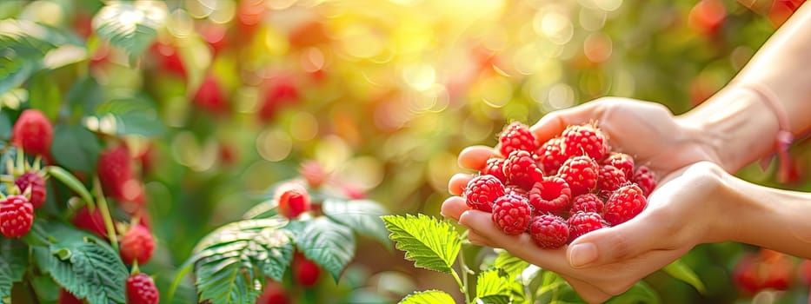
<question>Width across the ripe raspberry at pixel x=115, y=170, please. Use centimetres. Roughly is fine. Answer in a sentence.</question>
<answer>The width across the ripe raspberry at pixel x=115, y=170 works out to 2 cm.</answer>
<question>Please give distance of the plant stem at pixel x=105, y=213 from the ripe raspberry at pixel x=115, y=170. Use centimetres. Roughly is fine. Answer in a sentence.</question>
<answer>The distance separating the plant stem at pixel x=105, y=213 and the ripe raspberry at pixel x=115, y=170 is roughly 4 cm.</answer>
